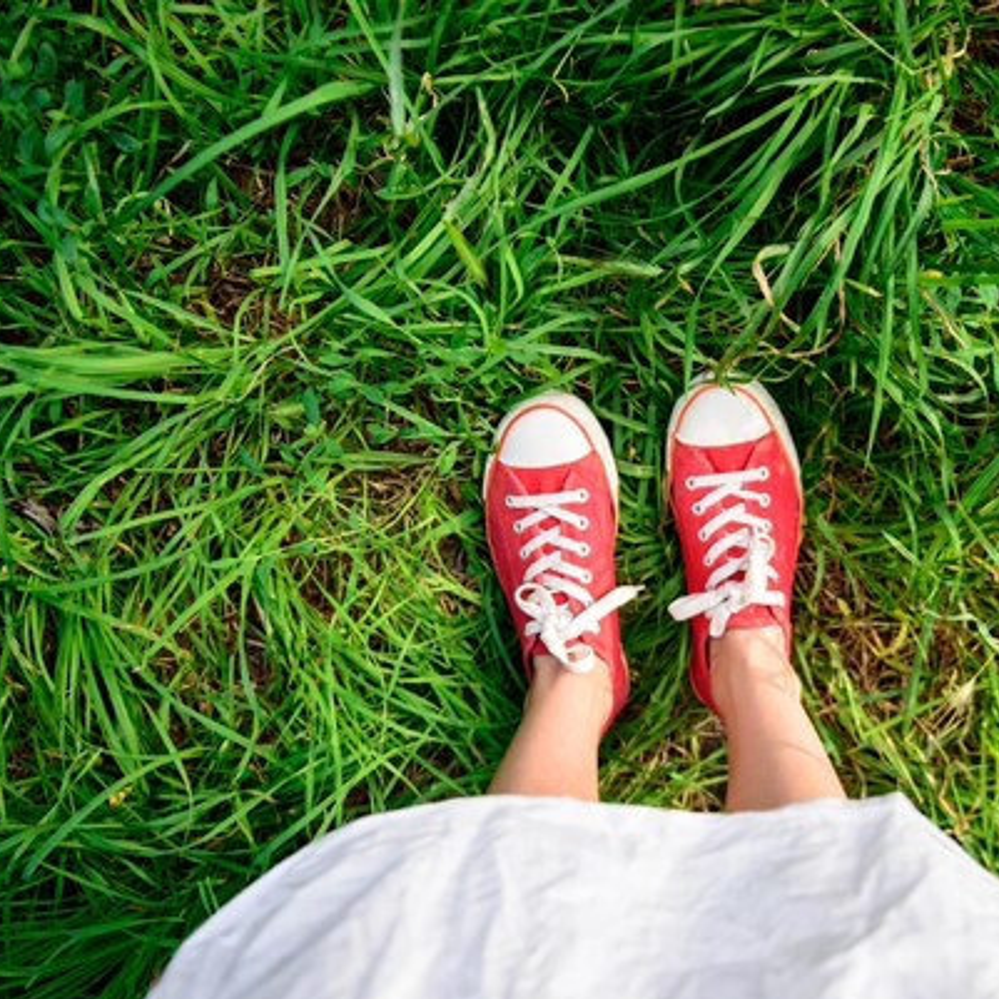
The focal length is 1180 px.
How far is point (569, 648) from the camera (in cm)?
112.8
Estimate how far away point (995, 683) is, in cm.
112.2
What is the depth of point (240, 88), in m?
1.030
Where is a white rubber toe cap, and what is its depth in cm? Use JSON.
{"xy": [544, 439], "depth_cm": 114.8}
